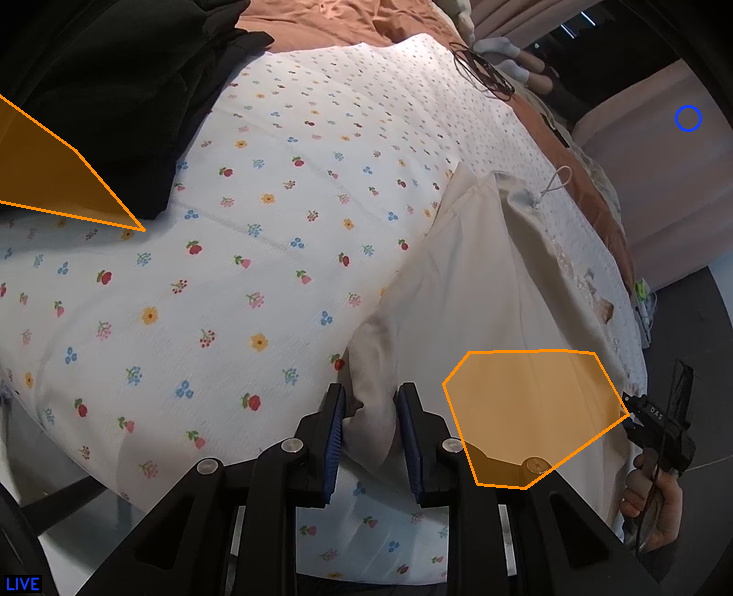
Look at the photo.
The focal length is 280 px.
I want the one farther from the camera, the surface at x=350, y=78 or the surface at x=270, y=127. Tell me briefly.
That's the surface at x=350, y=78.
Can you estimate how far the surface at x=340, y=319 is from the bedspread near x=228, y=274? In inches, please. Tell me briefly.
They're about 2.2 in apart.
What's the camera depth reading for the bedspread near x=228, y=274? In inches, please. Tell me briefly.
Looks like 4.4 in.
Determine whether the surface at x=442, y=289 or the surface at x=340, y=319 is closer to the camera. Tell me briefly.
The surface at x=340, y=319, it seems.
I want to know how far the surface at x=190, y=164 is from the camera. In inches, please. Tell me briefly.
4.5 in.
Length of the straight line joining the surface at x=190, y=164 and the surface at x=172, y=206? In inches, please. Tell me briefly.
Estimated: 1.3 in.
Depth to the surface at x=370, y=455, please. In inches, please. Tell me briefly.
It's 4.1 in away.
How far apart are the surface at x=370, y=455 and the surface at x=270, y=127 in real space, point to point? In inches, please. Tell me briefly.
They're about 7.9 in apart.
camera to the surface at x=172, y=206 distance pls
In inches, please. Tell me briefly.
The surface at x=172, y=206 sits about 4.1 in away.
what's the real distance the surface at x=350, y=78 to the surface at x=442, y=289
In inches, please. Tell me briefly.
About 11.4 in, straight-line.
